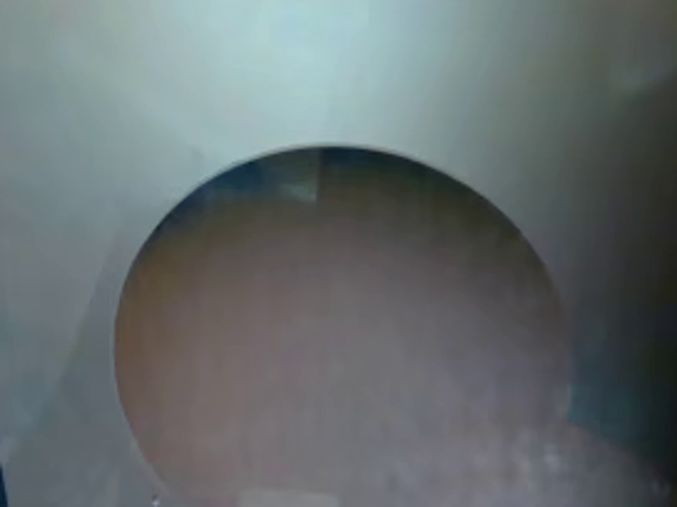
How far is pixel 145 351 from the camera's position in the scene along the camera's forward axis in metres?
0.09

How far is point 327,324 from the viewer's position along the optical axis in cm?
8.5

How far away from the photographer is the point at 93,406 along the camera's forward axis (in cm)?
8.9

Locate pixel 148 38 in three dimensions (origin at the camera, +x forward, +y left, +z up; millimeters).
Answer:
(77, 18, 20)

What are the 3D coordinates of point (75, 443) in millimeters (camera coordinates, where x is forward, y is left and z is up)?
(90, 29, -21)

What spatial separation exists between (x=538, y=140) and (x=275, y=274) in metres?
0.03

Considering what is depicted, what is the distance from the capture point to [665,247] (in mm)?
79

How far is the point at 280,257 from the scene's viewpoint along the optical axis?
0.08 metres

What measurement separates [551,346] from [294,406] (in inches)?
1.10

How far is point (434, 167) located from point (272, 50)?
0.02m

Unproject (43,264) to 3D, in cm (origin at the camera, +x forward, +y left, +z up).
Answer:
(8.5, 3.0, -0.1)

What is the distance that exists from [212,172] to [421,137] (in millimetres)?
21

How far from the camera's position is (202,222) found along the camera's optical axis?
0.270ft

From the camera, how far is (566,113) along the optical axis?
0.250 ft

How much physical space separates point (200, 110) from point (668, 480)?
0.06 meters

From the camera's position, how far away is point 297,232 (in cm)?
8.2

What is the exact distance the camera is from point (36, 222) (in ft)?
0.27
